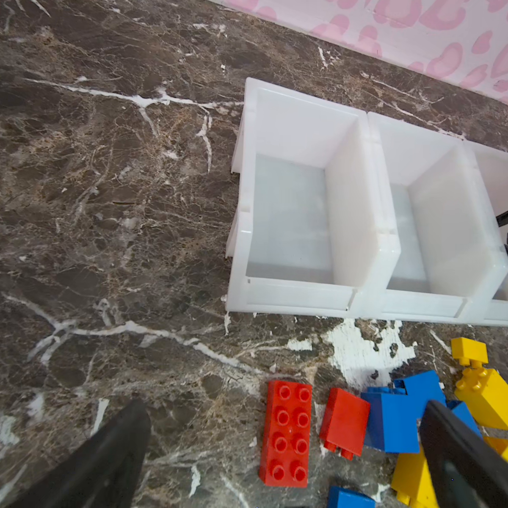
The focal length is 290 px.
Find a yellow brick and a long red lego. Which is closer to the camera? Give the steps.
Yellow brick: pixel (485, 392), depth ≈ 26.4 cm
Long red lego: pixel (285, 448), depth ≈ 20.6 cm
Comparison: 20.6 < 26.4
Closer to the camera: long red lego
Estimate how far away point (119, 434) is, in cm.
8.0
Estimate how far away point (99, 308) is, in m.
0.221
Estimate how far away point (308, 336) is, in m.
0.265
